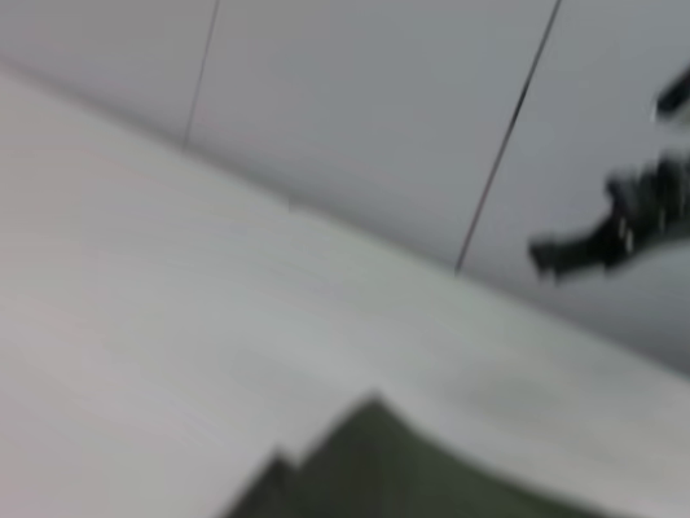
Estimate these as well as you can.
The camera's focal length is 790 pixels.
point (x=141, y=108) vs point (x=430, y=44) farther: point (x=141, y=108)
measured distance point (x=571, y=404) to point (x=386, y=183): 384 millimeters
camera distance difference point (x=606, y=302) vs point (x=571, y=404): 224 millimeters
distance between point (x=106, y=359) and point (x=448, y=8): 572 millimeters
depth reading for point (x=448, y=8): 865 millimeters
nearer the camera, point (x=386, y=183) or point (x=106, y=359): point (x=106, y=359)
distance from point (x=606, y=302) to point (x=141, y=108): 630 millimeters
